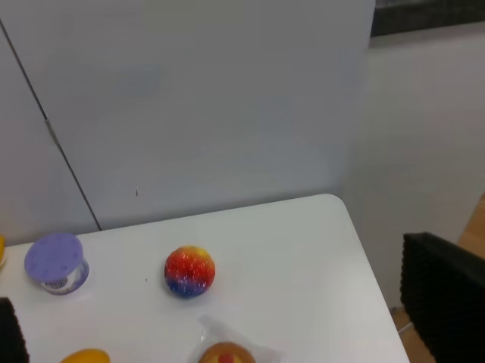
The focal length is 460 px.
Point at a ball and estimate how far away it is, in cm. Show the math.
Location: (189, 265)
Opposite edges: (189, 246), (189, 297)
Apparent span = 297 - 246 = 51 px
True span ≈ 6.7 cm
Depth = focal length · true span / apparent span = 460 · 6.7 / 51 = 60.4 cm
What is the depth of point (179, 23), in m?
0.472
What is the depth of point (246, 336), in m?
0.580
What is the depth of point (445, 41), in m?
0.581
